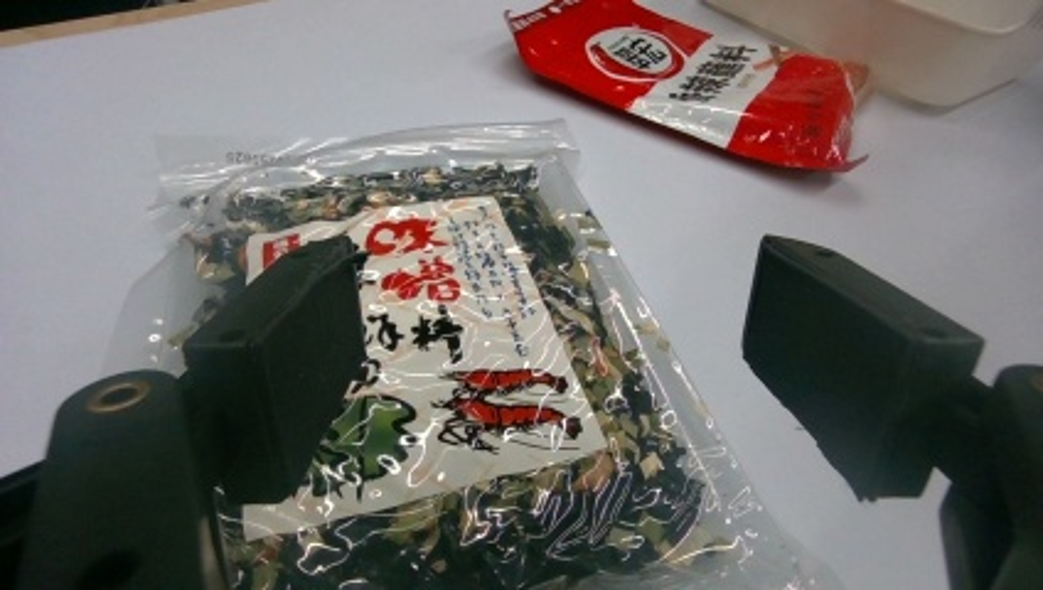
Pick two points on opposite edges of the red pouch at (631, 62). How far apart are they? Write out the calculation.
True size ≈ 20.1 cm
Edge pixels: (512, 28), (850, 125)
Apparent size = √((850 - 512)² + (125 - 28)²) = 352 px
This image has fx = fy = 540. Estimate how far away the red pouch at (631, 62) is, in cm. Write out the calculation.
Depth = focal length × true size / apparent size = 540 × 20.1 / 352 = 30.8 cm
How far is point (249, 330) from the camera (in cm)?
7.0
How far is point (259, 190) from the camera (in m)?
0.226
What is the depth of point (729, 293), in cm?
22.0
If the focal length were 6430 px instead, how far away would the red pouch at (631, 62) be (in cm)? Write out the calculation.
Depth = focal length × true size / apparent size = 6430 × 20.1 / 352 = 367.2 cm
